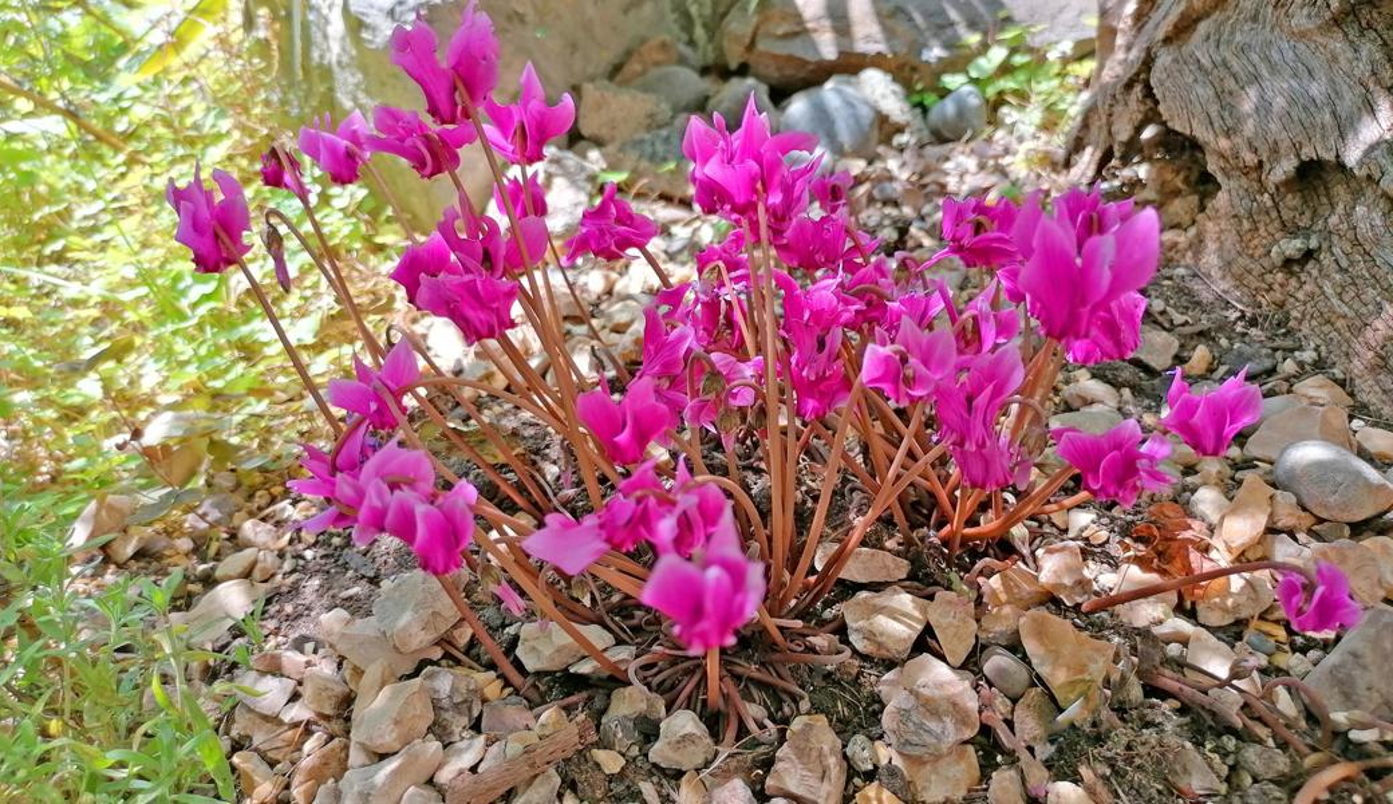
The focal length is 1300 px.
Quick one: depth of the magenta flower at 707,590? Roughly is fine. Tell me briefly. Looking through the camera, the magenta flower at 707,590 is about 25 centimeters away.
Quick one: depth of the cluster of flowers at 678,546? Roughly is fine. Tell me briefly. Looking through the camera, the cluster of flowers at 678,546 is about 29 centimeters away.
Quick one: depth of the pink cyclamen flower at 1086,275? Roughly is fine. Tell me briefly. Looking through the camera, the pink cyclamen flower at 1086,275 is about 28 centimeters away.
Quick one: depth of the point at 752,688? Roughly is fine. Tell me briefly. Looking through the camera, the point at 752,688 is about 38 centimeters away.
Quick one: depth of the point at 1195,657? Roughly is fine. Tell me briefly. Looking through the camera, the point at 1195,657 is about 39 centimeters away.
